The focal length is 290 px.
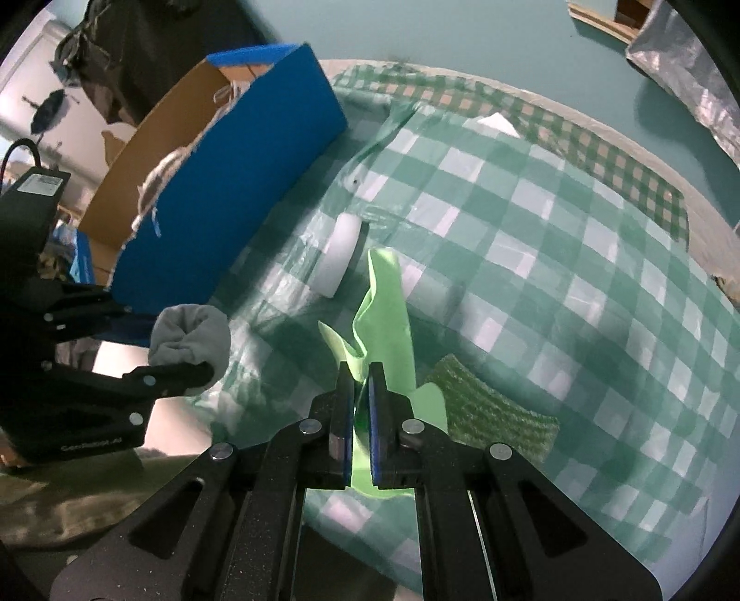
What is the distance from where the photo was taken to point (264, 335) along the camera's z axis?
0.731 feet

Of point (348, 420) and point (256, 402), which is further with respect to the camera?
point (256, 402)

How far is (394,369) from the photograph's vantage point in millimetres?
133

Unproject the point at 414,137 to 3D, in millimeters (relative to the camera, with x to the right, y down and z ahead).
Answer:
(52, -150, 231)

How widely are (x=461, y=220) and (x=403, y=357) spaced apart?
0.12 meters

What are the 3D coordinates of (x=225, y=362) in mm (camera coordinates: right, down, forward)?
(-74, 35, 145)

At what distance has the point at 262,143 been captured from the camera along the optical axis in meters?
0.20

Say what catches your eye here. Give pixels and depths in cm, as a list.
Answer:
- light green cloth (386, 319): 13.1 cm

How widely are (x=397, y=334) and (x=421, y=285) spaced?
0.242 feet

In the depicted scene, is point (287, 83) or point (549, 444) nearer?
point (549, 444)

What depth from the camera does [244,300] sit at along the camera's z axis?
237mm

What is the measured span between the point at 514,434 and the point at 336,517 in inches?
5.63

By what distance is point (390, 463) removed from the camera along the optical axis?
0.07m

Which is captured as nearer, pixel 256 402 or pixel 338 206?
pixel 256 402

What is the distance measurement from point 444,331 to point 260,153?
7.86 inches

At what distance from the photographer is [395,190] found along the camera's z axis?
0.22m

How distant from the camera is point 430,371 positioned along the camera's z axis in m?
0.18

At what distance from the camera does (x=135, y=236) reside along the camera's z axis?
152 mm
